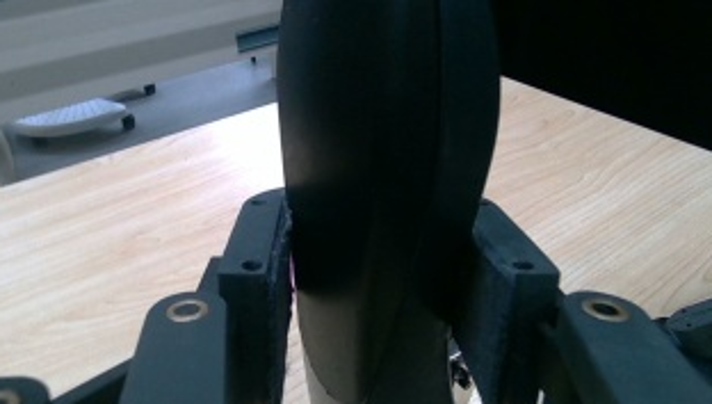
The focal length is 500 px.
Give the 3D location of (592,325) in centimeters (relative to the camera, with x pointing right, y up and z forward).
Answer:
(3.1, -1.6, 6.9)

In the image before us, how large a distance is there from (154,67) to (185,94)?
2.205ft

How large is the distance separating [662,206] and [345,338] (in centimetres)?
43.0

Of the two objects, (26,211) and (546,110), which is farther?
(546,110)

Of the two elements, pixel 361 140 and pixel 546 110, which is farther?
pixel 546 110

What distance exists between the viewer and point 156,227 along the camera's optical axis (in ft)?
1.395

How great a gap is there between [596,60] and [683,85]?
0.217 meters

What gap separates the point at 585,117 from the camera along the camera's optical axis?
22.30 inches

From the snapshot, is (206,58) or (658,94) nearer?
(658,94)

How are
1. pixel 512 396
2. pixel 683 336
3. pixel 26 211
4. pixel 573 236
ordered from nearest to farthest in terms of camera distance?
pixel 512 396 < pixel 683 336 < pixel 573 236 < pixel 26 211

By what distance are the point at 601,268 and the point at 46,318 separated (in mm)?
404

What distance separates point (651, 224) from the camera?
413mm

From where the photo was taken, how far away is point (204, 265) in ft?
1.259

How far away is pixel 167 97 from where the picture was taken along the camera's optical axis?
212.7 cm

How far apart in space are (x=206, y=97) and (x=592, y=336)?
2224mm

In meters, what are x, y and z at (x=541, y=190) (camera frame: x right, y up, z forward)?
(0.164, 0.010, 0.456)

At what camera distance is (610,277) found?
36.7cm

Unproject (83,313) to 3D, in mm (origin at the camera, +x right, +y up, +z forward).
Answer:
(-199, -82, 344)

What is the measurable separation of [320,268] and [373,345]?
1.7 cm

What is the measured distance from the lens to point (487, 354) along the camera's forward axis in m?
0.081

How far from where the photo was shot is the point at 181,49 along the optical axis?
1504 mm

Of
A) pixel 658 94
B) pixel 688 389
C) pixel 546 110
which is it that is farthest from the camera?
pixel 658 94

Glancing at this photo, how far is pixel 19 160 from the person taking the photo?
1.704m
